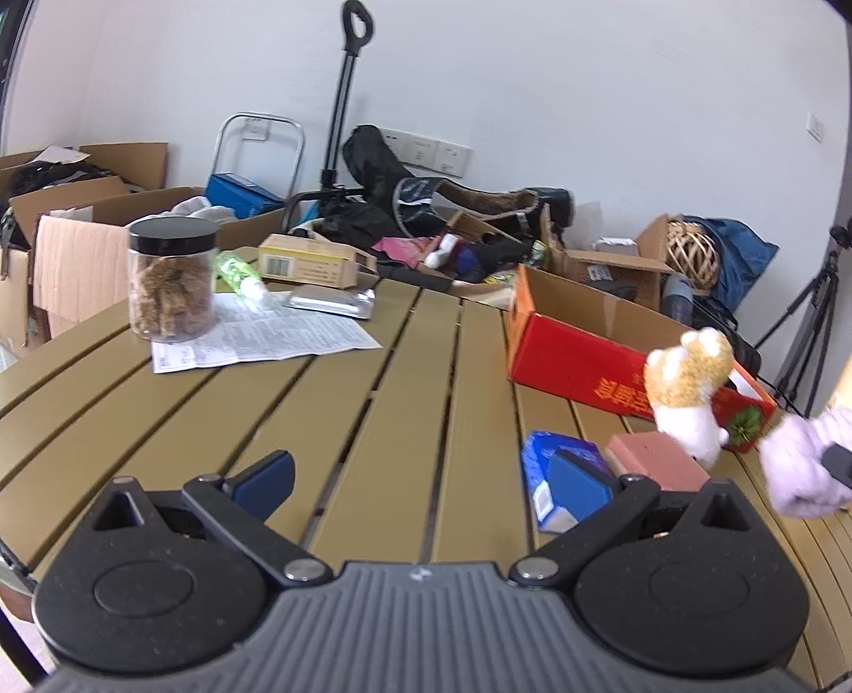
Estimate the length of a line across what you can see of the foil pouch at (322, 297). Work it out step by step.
Physical span ≈ 9.7 cm
Edges: (290, 292), (373, 306)
Span in the image = √((373 - 290)² + (306 - 292)²) = 84 px
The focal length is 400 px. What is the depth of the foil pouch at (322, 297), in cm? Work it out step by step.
Depth = focal length × physical span / span in the image = 400 × 9.7 / 84 = 46.2 cm
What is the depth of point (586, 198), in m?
0.991
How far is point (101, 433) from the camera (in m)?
0.186
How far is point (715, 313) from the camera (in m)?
0.858
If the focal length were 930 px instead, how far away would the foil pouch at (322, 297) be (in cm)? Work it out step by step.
Depth = focal length × physical span / span in the image = 930 × 9.7 / 84 = 107.4 cm
